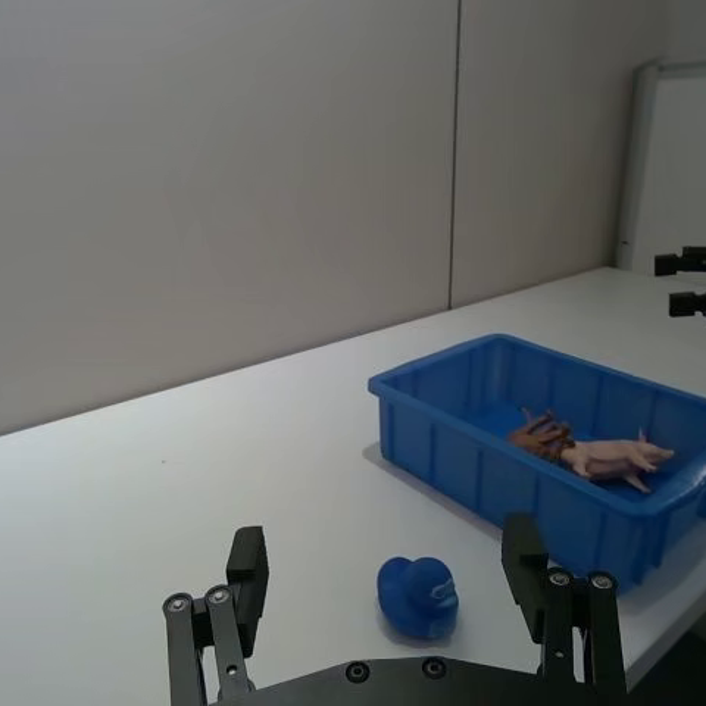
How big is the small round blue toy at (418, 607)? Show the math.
True span ≈ 4.2 cm
Edges: (418, 559), (418, 637)
Span in pixels = 637 − 559 = 78 px
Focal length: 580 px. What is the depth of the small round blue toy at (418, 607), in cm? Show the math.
Depth = focal length × true span ÷ span in pixels = 580 × 4.2 ÷ 78 = 31.2 cm
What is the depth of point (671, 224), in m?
0.99
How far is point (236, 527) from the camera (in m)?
0.41
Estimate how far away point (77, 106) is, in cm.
51.0
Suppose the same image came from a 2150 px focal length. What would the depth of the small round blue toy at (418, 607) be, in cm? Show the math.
Depth = focal length × true span ÷ span in pixels = 2150 × 4.2 ÷ 78 = 115.8 cm
